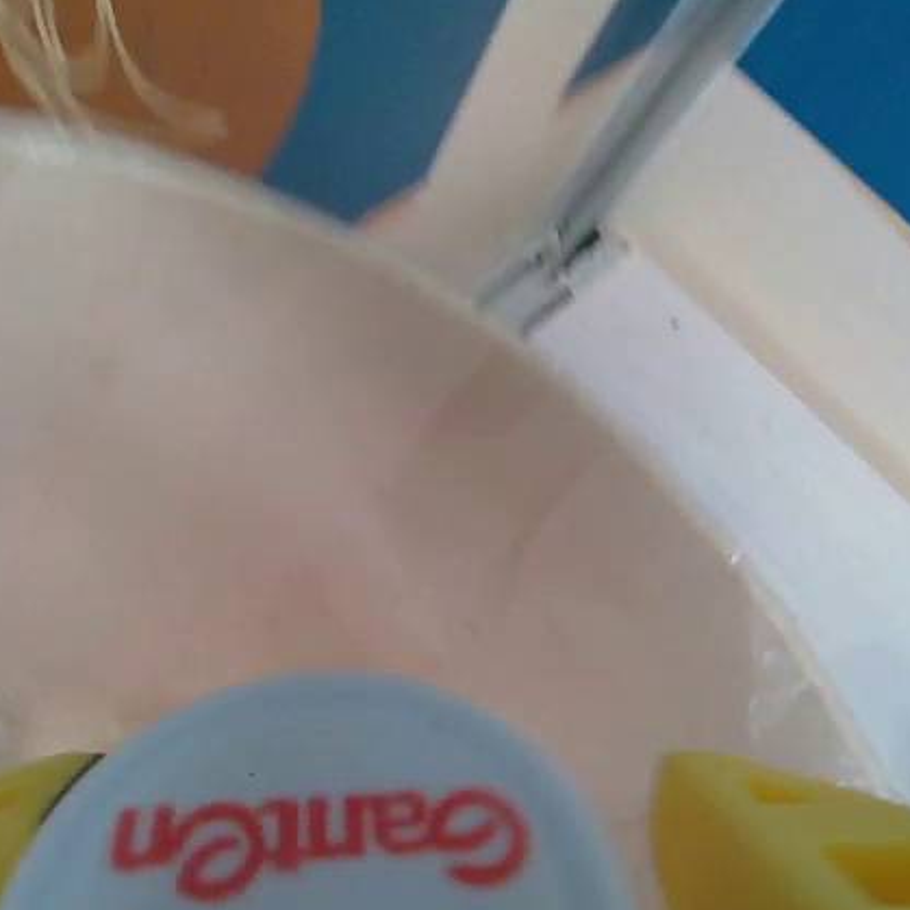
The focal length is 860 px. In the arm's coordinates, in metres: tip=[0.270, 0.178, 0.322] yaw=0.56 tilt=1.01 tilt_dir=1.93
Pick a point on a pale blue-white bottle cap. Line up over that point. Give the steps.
Pale blue-white bottle cap: pixel (313, 848)
Spot straight below the gripper: (382, 794)
Error right in the image ~ -0.014 m
Error up in the image ~ -0.009 m
Image right, in the arm's axes = (cos(yaw), sin(yaw)) = (cos(0.56), sin(0.56)) = (0.847, 0.531)
Image up, in the arm's axes = (-sin(yaw), cos(yaw)) = (-0.531, 0.847)
Move = error right * image right + error up * image up = -0.014 * (0.847, 0.531) + (-0.009) * (-0.531, 0.847) = (-0.007, -0.015) m
New position = tip + move = (0.270, 0.178) + (-0.007, -0.015) = (0.263, 0.163) m
Length of the move = sqrt((-0.007)**2 + (-0.015)**2) = 0.017 m
Already lined up (within 0.02 m)? 0.017 < 0.02, so yes
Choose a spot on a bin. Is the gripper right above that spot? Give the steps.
Bin: pixel (109, 389)
Spot straight below the gripper: (382, 794)
Error right in the image ~ -0.039 m
Error up in the image ~ 0.074 m
Image right, in the arm's axes = (cos(yaw), sin(yaw)) = (cos(0.56), sin(0.56)) = (0.847, 0.531)
Image up, in the arm's axes = (-sin(yaw), cos(yaw)) = (-0.531, 0.847)
Move = error right * image right + error up * image up = -0.039 * (0.847, 0.531) + 0.074 * (-0.531, 0.847) = (-0.072, 0.042) m
New position = tip + move = (0.270, 0.178) + (-0.072, 0.042) = (0.198, 0.220) m
Length of the move = sqrt((-0.072)**2 + 0.042**2) = 0.083 m
Lined up (within 0.02 m)? 0.083 >= 0.02, so no
